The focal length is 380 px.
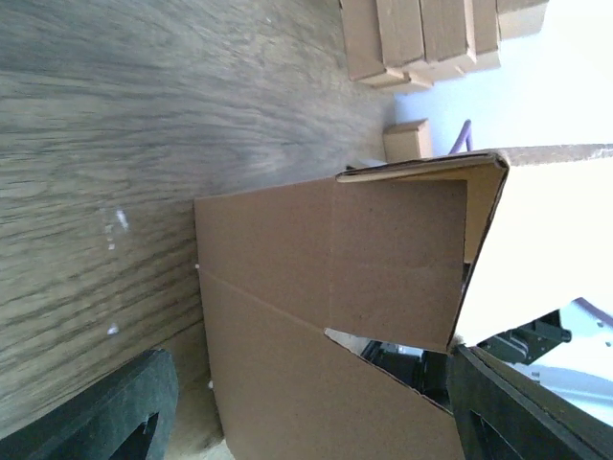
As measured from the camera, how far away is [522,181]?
95 millimetres

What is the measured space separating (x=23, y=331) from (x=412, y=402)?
17.6cm

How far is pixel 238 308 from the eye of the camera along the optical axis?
0.22 meters

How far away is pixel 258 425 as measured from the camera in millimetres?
218

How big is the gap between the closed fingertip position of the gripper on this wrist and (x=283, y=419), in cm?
11.2

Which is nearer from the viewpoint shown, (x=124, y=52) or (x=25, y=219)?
(x=25, y=219)

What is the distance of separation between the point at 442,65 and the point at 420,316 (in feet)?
1.67

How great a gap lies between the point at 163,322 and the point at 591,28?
76.3 cm

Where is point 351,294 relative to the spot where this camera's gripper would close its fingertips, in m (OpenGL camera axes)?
(0.014, 0.012, -0.041)

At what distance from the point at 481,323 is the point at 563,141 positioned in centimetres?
69.9

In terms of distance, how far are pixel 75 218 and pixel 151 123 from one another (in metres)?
0.08

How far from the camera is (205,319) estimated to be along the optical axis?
0.27 meters

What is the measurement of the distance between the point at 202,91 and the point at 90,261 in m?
0.15

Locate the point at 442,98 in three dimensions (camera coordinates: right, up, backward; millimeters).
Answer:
(261, 266, -735)

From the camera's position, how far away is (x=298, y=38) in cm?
40.7

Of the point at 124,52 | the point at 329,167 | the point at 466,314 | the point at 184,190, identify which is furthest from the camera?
the point at 329,167

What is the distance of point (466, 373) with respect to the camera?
8.8 cm

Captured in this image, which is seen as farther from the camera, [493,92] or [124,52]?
[493,92]

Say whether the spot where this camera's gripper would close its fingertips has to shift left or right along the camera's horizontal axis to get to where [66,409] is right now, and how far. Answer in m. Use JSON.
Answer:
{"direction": "left", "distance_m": 0.043}

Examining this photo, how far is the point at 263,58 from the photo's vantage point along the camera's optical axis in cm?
35.0

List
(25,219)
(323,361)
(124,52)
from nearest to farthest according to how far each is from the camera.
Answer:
(323,361)
(25,219)
(124,52)

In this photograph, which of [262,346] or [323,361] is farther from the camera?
[262,346]

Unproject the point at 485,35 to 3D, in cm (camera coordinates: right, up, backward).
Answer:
(24.5, 27.7, -52.1)

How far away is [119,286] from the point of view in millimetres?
217

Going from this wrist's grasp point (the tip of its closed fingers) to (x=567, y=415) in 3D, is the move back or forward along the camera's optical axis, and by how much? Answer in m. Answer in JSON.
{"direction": "back", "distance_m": 0.035}

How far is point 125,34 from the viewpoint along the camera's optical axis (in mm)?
225

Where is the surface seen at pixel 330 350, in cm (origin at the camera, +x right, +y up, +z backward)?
(0.8, -4.6, -14.7)
